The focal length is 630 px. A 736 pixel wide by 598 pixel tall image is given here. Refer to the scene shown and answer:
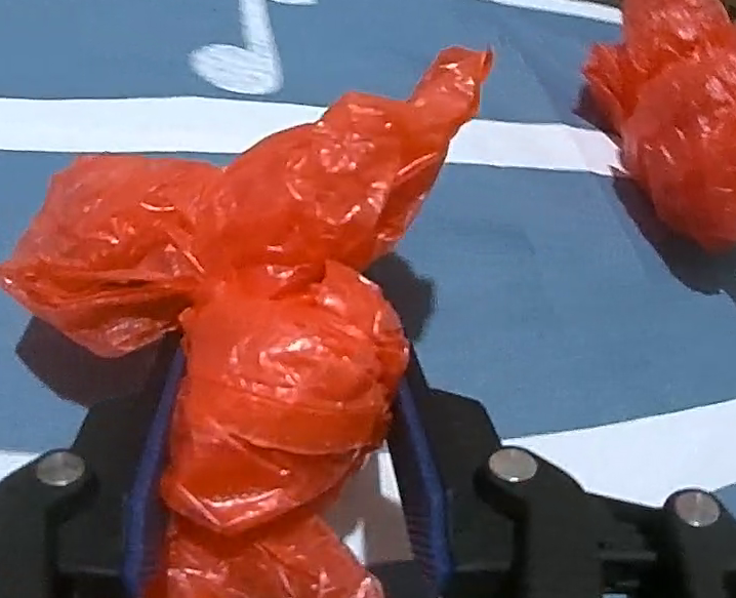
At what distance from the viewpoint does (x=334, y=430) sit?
0.091 metres

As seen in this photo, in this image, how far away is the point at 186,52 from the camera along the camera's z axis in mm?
225

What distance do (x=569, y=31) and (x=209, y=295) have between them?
28.5cm

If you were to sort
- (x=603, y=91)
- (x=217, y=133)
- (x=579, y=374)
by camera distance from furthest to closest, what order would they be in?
(x=603, y=91)
(x=217, y=133)
(x=579, y=374)

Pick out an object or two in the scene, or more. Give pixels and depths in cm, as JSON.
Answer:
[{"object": "long red bag", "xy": [280, 421], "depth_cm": 8.7}]

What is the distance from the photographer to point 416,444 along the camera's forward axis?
0.088 m

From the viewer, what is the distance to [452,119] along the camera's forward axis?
11.7 centimetres

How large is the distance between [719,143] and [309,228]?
0.155 m

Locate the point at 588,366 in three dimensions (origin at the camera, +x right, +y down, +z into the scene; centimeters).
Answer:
(6.5, 2.1, 17.7)

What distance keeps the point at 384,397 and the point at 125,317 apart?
49 millimetres

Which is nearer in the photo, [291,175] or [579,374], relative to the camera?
[291,175]

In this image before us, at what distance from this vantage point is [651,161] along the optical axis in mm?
212

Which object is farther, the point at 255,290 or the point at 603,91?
the point at 603,91

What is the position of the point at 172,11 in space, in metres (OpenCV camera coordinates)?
(-0.082, -0.122, 0.240)

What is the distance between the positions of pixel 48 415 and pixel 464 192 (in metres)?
0.146

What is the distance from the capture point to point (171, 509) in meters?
0.088

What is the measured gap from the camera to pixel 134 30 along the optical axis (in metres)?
0.227

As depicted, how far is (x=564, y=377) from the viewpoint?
0.173 metres
